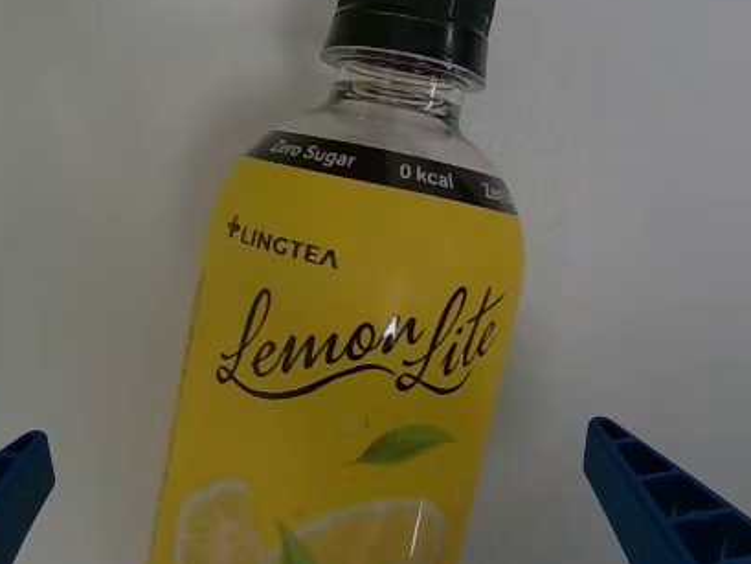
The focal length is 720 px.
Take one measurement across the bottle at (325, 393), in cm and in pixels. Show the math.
Actual size ~ 5.7 cm
Edge pixels: (185, 368), (489, 424)
Size in the image = sqrt((489 - 185)**2 + (424 - 368)**2) = 309 px
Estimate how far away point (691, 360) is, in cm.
18.3
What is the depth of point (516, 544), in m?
0.187
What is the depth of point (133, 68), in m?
0.171
